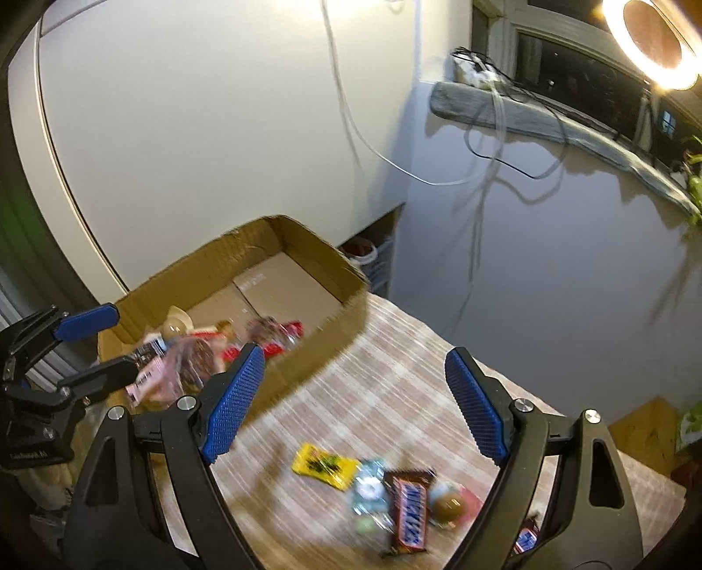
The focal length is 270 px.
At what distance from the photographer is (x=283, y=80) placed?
0.282m

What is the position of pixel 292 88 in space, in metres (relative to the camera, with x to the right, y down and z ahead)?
(-0.082, -0.257, 0.299)

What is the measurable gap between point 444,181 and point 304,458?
1.956 feet

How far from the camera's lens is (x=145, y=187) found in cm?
22.6

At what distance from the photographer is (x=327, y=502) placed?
0.154 meters

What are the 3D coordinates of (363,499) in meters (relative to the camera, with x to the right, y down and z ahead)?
(0.009, 0.168, 0.152)

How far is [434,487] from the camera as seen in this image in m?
0.157

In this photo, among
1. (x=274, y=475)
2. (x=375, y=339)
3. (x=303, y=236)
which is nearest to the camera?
(x=274, y=475)

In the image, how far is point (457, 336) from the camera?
2.665 ft

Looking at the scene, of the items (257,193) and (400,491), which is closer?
(400,491)

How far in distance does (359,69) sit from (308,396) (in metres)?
0.473

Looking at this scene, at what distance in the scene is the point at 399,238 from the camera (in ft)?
2.561

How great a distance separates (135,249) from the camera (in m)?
0.247

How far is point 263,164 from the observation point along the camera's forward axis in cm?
33.8

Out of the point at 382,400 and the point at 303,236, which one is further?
the point at 303,236

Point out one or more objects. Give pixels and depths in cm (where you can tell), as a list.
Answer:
- yellow packet (325, 465): 16.9 cm
- small Snickers (527, 539)
- checked tablecloth (373, 395): 21.9 cm
- round brown sweet (450, 504)
- teal packet (369, 491): 15.6 cm

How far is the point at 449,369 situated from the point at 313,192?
392 millimetres

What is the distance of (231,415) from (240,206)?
32.6cm
